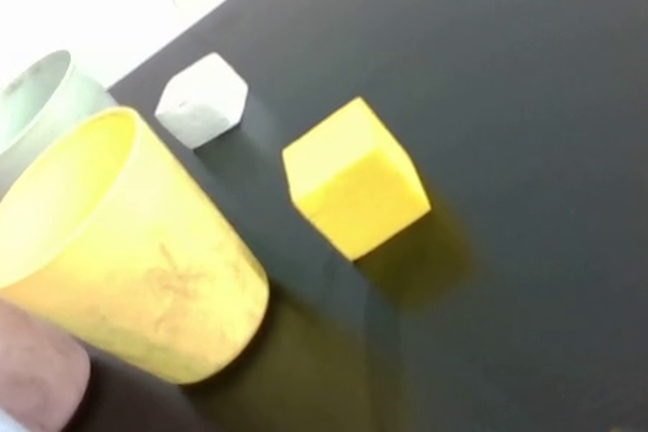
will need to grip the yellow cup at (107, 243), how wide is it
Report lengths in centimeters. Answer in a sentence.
From the image, the width of the yellow cup at (107, 243) is estimated at 6.9 cm.
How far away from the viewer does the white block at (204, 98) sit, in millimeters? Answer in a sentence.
Along the camera's viewing axis, the white block at (204, 98) is 447 mm out.
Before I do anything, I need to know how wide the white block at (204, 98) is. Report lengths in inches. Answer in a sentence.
The span of the white block at (204, 98) from edge to edge is 1.9 in.
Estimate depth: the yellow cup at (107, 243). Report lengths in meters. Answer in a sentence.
The distance from the camera to the yellow cup at (107, 243) is 0.274 m.
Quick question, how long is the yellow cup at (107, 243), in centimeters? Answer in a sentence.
The actual length of the yellow cup at (107, 243) is close to 10.4 cm.
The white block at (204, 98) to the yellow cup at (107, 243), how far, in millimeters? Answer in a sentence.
The segment joining the white block at (204, 98) and the yellow cup at (107, 243) has a length of 189 mm.
